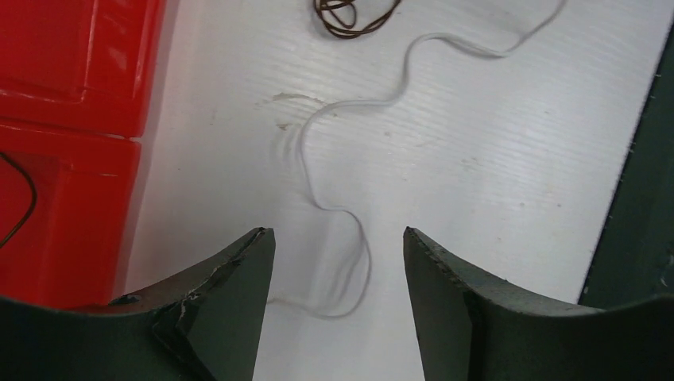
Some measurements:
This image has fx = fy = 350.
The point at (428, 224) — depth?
Approximately 21.8 cm.
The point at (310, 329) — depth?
Approximately 21.5 cm.
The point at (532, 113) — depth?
Approximately 21.8 cm.
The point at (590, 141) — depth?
Approximately 23.0 cm.
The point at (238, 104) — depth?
Approximately 18.4 cm.
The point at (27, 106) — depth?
Approximately 11.2 cm.
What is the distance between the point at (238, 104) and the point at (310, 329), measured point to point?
Approximately 14.1 cm.
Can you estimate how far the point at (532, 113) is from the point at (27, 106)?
Approximately 25.1 cm.
